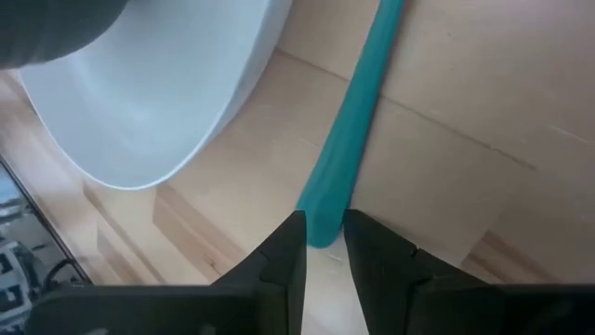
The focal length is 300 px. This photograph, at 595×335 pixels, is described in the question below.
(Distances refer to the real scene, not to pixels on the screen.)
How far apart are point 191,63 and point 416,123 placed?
0.317 ft

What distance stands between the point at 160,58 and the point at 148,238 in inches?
4.57

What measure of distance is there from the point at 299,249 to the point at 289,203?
0.046 metres

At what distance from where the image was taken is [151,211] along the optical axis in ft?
0.611

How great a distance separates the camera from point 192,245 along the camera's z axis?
168 millimetres

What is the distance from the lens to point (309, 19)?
0.100 meters

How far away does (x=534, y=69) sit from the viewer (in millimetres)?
71

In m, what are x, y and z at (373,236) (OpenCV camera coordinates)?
(0.021, 0.019, 0.084)

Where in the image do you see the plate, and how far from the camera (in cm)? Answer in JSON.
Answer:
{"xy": [149, 93], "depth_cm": 15.4}

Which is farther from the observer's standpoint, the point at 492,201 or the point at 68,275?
the point at 68,275

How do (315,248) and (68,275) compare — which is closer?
(315,248)

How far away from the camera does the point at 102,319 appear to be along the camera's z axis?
3.6 centimetres

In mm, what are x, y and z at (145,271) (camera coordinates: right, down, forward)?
(-106, 70, 208)

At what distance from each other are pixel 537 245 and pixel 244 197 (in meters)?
0.105

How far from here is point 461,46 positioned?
7.8 centimetres

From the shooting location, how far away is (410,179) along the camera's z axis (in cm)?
9.3

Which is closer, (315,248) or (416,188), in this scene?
(416,188)

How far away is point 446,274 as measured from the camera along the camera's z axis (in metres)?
0.062
